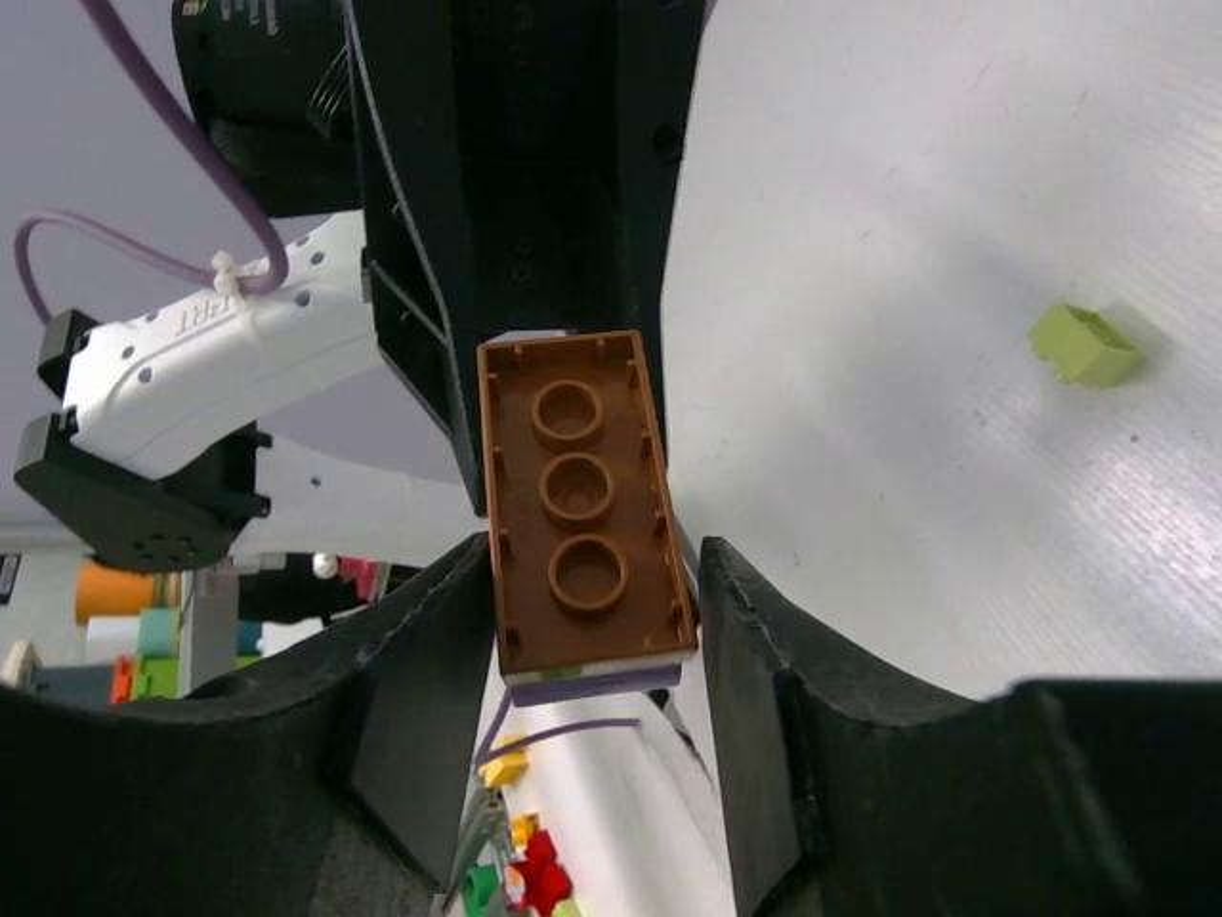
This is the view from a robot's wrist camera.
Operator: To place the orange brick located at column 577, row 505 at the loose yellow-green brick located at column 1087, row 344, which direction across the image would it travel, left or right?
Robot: Right.
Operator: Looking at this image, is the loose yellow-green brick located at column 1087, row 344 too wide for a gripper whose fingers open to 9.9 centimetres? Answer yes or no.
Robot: No.
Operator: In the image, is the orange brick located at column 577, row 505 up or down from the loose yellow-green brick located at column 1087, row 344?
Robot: Down.
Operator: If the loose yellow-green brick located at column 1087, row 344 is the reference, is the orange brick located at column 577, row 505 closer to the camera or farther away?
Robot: Closer.
